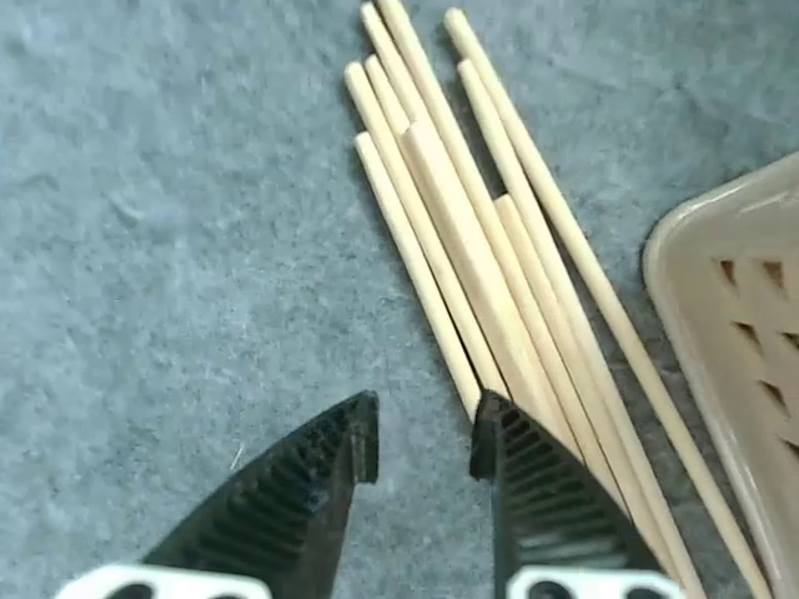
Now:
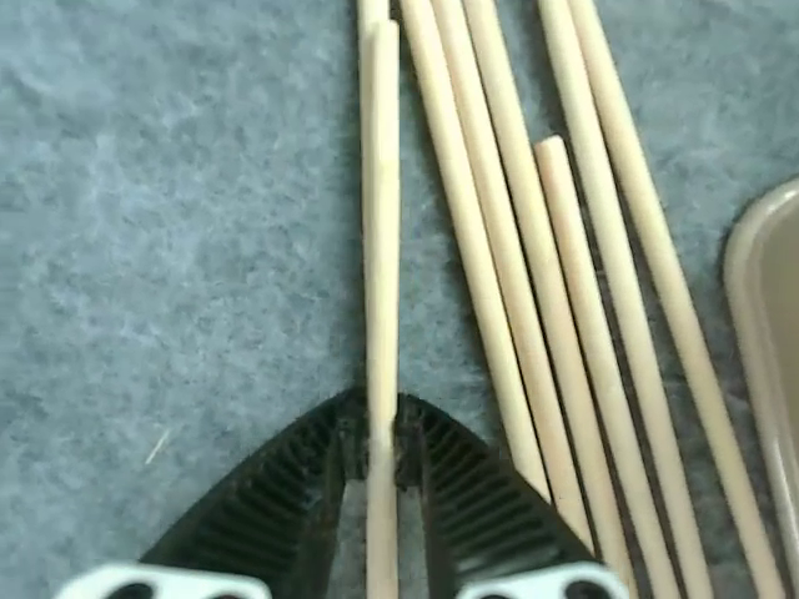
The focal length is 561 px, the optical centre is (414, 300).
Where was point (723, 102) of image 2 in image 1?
[621, 153]
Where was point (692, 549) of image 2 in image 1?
[653, 495]
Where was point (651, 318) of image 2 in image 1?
[591, 318]
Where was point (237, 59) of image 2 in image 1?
[266, 176]
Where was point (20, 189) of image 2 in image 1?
[127, 285]
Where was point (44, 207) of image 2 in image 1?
[144, 295]
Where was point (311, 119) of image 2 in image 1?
[321, 209]
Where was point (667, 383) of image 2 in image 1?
[612, 366]
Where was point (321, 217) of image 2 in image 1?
[336, 276]
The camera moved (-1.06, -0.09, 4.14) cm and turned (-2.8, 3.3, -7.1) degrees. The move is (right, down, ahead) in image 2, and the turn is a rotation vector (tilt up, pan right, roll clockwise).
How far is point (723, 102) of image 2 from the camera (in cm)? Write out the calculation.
In image 1: (621, 153)
Lens distortion: small
With the camera's turn undone = (621, 153) rotated by (2.8, -3.3, 7.1) degrees = (605, 151)
Shift in x = 605 - 723 = -118 px
Pixels from centre = 605 - 414 = 191 px
Depth = (focal length × move right - pixels from centre × move ahead) / shift = (561 × (-1.06) - 191 × 4.14) / (-118) = (-594.66 - 790.74) / (-118) = -1385.4 / (-118) = 11.7 cm
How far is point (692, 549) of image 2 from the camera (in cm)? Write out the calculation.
In image 1: (653, 495)
Lens distortion: small
With the camera's turn undone = (653, 495) rotated by (2.8, -3.3, 7.1) degrees = (589, 486)
Shift in x = 589 - 692 = -103 px
Pixels from centre = 589 - 414 = 175 px
Depth = (focal length × move right - pixels from centre × move ahead) / shift = (561 × (-1.06) - 175 × 4.14) / (-103) = (-594.66 - 724.5) / (-103) = -1319.16 / (-103) = 12.8 cm
